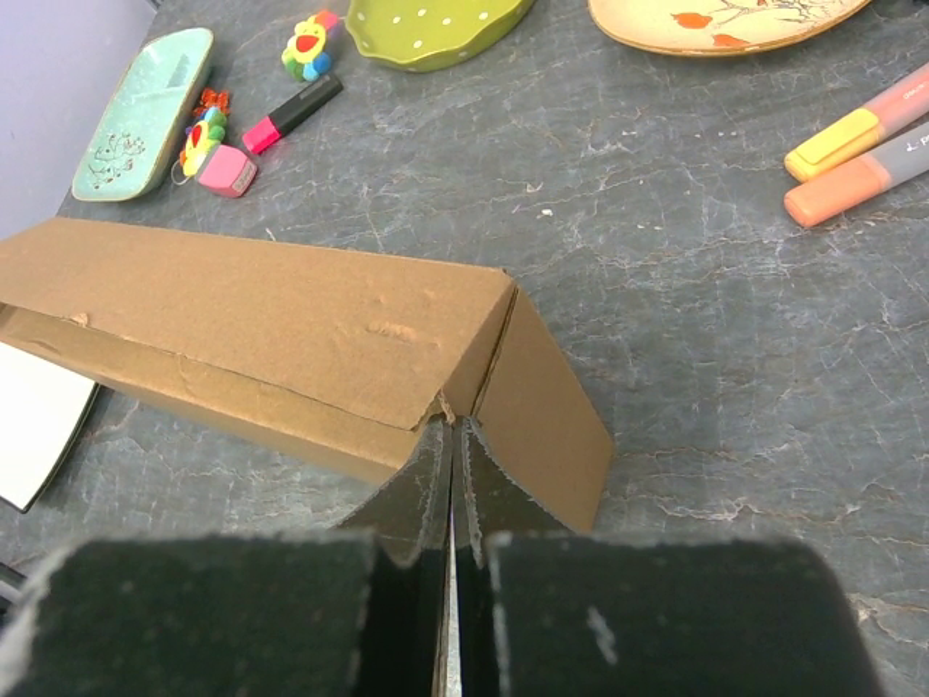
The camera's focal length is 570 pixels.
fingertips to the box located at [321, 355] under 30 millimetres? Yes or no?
No.
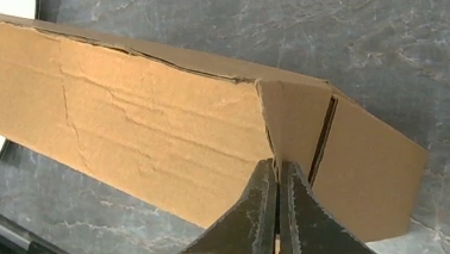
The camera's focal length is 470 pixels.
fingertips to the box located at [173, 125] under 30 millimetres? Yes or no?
No.
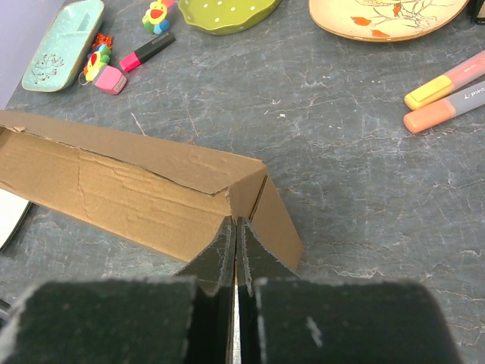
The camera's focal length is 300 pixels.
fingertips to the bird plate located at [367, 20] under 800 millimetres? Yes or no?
Yes.
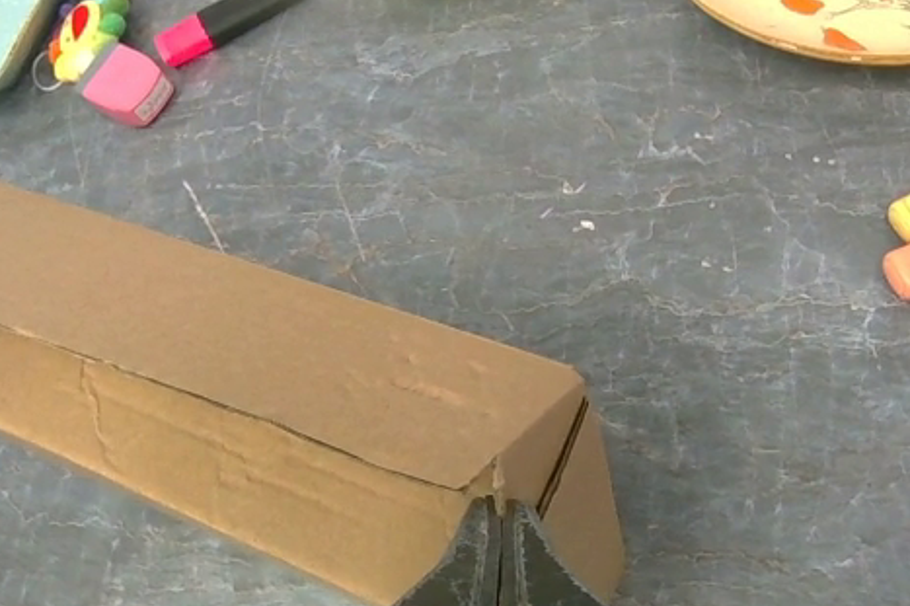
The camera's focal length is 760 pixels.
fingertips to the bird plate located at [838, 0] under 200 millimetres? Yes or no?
No.
